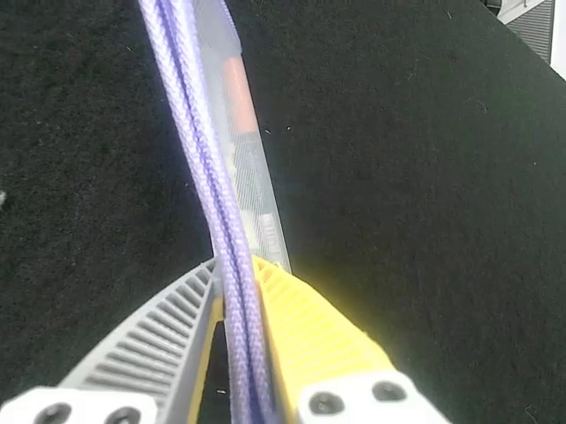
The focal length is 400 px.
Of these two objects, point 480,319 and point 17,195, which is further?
point 480,319

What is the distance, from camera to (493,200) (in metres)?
0.301

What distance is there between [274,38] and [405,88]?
0.104m

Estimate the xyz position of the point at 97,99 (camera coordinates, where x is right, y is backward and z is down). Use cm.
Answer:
(-9.2, -21.1, -5.6)

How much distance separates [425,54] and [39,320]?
310mm

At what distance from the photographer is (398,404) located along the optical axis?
0.238 feet

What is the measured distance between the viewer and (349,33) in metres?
0.290

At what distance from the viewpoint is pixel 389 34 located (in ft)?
1.000

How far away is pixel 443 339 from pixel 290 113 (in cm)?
17.2

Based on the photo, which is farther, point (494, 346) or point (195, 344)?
point (494, 346)

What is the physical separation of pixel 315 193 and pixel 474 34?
222mm

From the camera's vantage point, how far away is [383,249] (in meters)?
0.255

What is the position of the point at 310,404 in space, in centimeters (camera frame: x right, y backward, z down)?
(0.7, -7.4, 3.6)

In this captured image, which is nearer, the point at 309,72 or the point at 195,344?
the point at 195,344

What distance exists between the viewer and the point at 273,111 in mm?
250

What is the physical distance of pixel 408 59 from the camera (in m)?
0.305

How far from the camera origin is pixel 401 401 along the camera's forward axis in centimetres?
7.6

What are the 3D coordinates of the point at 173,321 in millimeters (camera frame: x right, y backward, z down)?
(-25, -100, 29)

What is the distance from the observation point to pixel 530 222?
1.016 ft

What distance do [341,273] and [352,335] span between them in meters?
0.144

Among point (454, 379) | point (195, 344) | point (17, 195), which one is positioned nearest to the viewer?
point (195, 344)

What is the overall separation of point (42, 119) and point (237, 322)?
150 mm

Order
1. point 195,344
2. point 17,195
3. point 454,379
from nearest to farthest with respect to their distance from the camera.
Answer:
point 195,344, point 17,195, point 454,379
